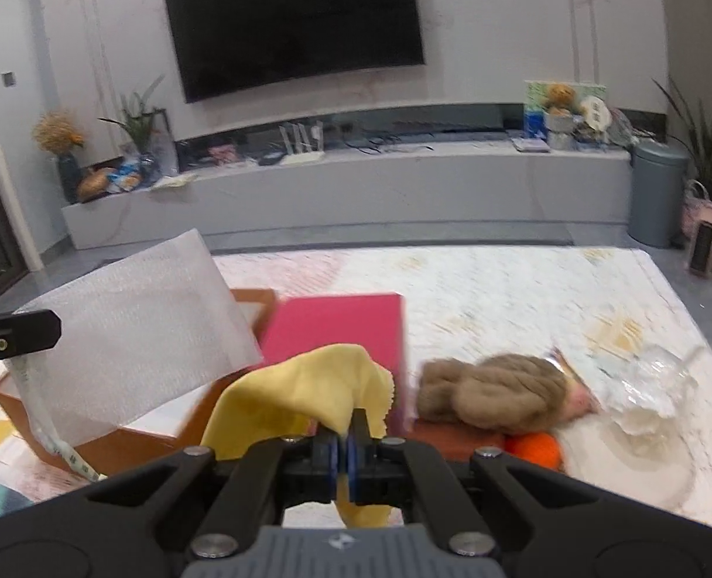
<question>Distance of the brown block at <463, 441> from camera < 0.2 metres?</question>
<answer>no</answer>
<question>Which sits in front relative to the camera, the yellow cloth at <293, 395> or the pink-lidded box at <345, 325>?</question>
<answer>yellow cloth</answer>
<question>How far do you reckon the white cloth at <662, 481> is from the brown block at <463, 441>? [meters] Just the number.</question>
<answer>0.211</answer>
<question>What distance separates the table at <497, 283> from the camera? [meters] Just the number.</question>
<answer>0.634</answer>
